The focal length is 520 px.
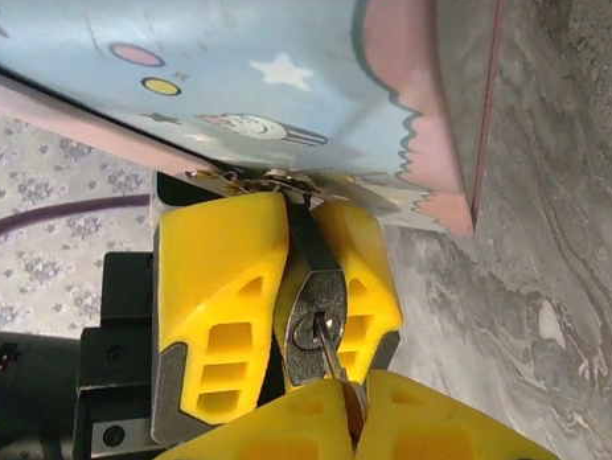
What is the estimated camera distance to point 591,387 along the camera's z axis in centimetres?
17.8

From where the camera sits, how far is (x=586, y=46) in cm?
15.5

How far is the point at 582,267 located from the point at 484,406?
161mm

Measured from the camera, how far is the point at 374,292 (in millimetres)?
119

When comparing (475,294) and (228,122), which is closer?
(228,122)

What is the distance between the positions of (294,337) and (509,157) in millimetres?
160

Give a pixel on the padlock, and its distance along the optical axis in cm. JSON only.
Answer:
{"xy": [315, 311], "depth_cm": 10.7}

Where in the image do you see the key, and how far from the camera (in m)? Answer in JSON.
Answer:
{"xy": [335, 364], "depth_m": 0.112}

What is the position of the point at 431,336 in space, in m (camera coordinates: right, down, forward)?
(0.106, 0.089, 0.430)

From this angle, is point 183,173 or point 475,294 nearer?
point 183,173

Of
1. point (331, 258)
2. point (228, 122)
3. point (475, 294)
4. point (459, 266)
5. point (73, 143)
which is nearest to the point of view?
point (228, 122)

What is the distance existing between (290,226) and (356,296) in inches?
0.91

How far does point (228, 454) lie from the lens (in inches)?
2.70

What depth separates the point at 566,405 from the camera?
0.653 ft

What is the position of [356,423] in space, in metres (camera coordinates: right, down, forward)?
(0.007, 0.027, 0.073)

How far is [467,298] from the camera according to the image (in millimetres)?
317

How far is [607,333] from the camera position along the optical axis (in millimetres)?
163

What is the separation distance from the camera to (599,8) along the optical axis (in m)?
0.146

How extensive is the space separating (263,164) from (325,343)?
40 mm

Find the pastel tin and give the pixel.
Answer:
(187, 23)
